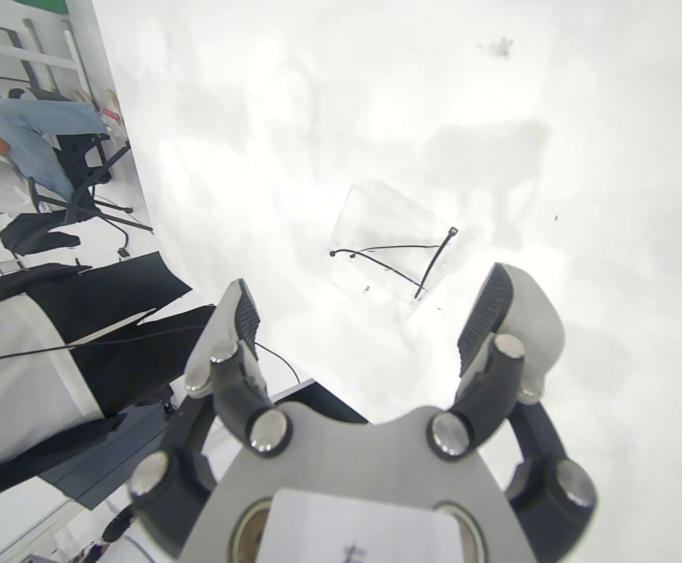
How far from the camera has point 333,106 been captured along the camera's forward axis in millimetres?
200

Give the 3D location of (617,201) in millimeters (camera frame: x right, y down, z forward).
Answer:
(147, -36, 137)

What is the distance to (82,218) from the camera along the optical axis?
1750 millimetres

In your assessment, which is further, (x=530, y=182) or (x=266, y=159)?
(x=266, y=159)

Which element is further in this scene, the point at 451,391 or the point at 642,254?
the point at 451,391

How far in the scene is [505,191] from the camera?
0.16m

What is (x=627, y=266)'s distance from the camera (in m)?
0.14

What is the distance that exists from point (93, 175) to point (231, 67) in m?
2.42

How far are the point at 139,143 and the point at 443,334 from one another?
524mm

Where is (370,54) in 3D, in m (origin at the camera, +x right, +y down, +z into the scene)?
(0.007, -0.153, 0.173)

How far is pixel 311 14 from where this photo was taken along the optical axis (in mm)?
184

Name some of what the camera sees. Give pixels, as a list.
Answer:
- black zip ties [394,248]

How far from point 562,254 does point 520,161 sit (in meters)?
0.07

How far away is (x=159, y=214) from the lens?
432 mm

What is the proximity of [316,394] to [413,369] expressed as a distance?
49.1cm

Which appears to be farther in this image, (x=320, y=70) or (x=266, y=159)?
(x=266, y=159)

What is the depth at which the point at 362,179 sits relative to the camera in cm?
21.1

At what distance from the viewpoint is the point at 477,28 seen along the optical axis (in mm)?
140
